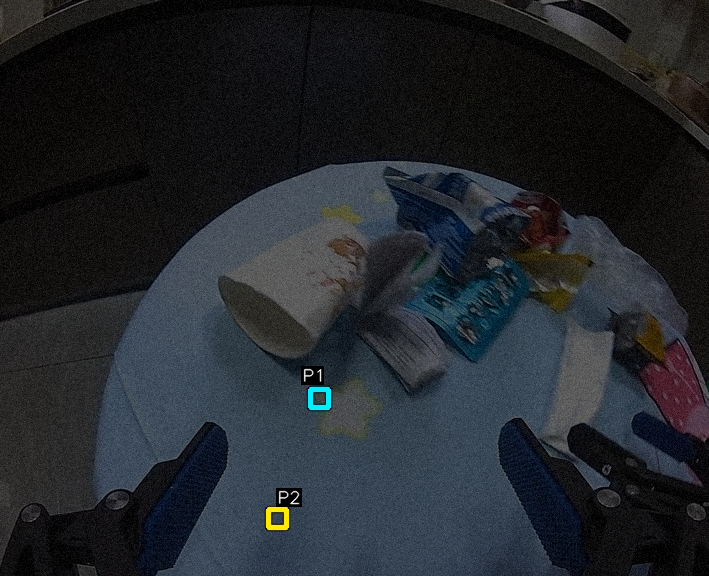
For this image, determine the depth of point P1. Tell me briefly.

Looks like 20 cm.

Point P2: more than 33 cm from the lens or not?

no

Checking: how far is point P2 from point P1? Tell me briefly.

About 7 cm, straight-line.

